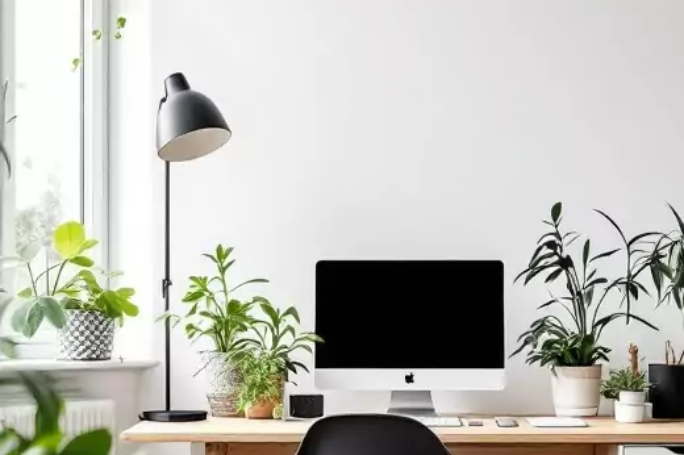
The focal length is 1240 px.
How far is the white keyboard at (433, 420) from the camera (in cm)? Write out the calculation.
Edge pixels: (415, 420), (462, 422)
Real span ≈ 12.2 cm
Span in the image = √((462 - 415)² + (422 - 420)²) = 47 px
Depth = focal length × real span / span in the image = 1240 × 12.2 / 47 = 321.9 cm
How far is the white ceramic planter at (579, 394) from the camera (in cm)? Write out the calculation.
Edge pixels: (576, 366), (576, 417)
Real span ≈ 13.9 cm
Span in the image = 417 - 366 = 51 px
Depth = focal length × real span / span in the image = 1240 × 13.9 / 51 = 338.0 cm
